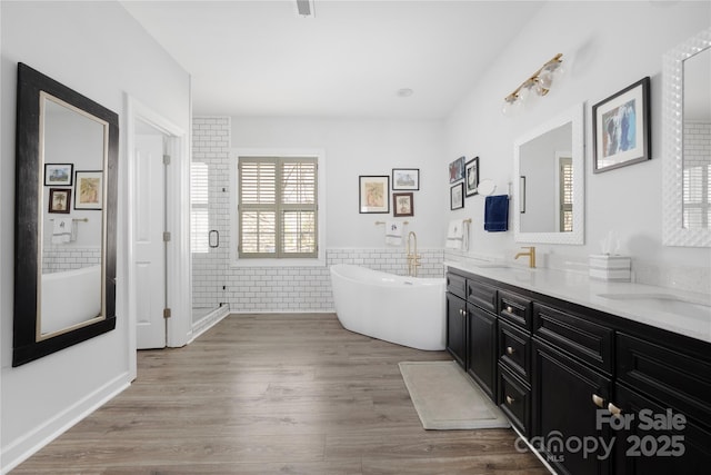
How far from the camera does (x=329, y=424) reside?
7.11ft

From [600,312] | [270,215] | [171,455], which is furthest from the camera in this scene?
[270,215]

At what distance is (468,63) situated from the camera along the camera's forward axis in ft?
11.8

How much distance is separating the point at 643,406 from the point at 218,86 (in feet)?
15.1

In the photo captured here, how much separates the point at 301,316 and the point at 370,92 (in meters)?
3.17

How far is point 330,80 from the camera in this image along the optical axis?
3.96m

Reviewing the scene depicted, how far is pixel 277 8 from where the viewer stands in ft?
8.82

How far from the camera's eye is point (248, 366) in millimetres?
3131

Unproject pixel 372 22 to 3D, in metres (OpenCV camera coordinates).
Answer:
(0.14, -1.77, 2.86)

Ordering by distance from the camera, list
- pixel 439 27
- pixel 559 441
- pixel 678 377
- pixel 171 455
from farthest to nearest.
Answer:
1. pixel 439 27
2. pixel 171 455
3. pixel 559 441
4. pixel 678 377

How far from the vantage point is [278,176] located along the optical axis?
5238 mm

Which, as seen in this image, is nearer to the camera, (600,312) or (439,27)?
(600,312)

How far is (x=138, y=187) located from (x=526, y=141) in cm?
371

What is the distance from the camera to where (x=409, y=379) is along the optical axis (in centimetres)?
280

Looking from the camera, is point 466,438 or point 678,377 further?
point 466,438

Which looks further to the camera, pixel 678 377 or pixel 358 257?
pixel 358 257

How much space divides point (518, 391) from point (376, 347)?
187 centimetres

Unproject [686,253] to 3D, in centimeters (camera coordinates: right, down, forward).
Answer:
(152, 7, 160)

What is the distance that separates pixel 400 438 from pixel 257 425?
0.89 metres

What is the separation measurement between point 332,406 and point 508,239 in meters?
2.19

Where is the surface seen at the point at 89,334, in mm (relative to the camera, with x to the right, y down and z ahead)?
(-1797, 653, 2340)

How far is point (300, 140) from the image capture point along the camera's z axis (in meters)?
5.27

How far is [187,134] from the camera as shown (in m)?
3.80
